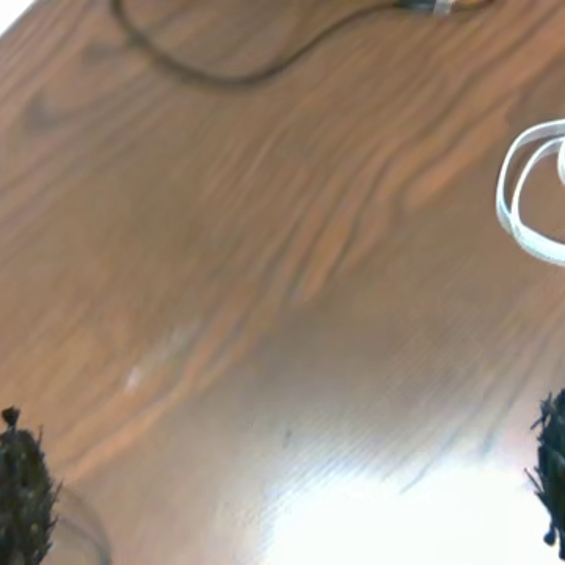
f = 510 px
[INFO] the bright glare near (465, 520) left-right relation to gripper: Right.
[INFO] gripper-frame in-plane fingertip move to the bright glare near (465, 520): Right: 14.5cm, down: 26.3cm.
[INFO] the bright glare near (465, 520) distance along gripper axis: 21.0cm.
